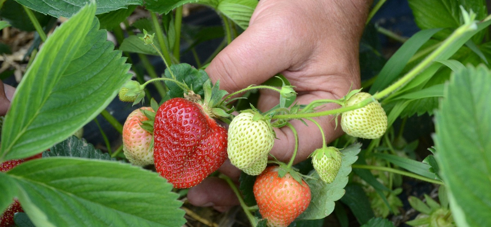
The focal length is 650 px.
i need the depth for the ripe red strawberry at x=187, y=143
(Unit: meters) A rough figure will do.
Answer: About 0.32 metres.
The small green strawberry at x=249, y=139 is how far from the camera? (Unit: meters) A rough figure will do.
Answer: About 0.30 metres.
How far is the small green strawberry at x=249, y=139 located from the ripe red strawberry at x=187, y=143? (Unit: meters) A rough figure will do.
Answer: About 0.03 metres.
